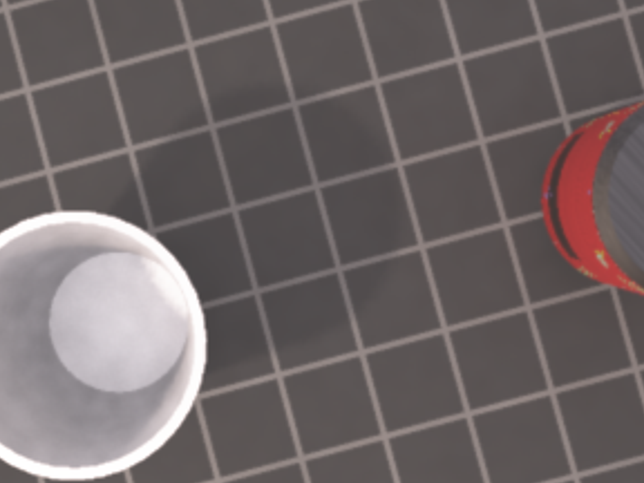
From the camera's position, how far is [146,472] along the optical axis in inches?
21.92

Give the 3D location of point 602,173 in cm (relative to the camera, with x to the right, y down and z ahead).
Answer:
(8.4, -2.1, 43.1)

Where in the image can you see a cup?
(72,345)

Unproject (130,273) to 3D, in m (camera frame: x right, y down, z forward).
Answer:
(-0.074, 0.012, 0.551)

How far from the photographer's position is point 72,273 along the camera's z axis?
551mm

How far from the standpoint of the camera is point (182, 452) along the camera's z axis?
21.90 inches

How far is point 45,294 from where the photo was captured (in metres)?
0.54

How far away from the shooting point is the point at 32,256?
0.49 m

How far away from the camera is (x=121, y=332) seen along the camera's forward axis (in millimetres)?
551

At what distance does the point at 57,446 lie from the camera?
48.1 centimetres

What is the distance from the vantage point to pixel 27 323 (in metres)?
0.53
